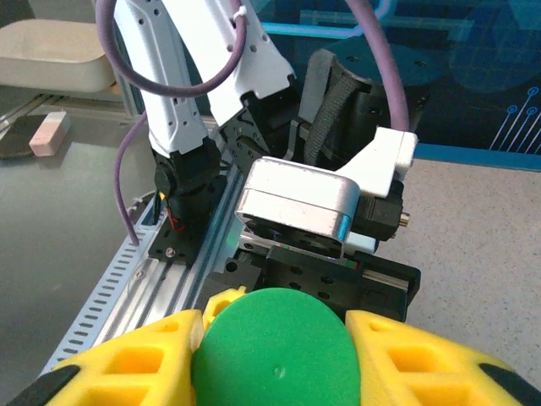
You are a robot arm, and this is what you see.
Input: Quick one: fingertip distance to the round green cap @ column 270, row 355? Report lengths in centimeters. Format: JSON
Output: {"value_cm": 2.2}
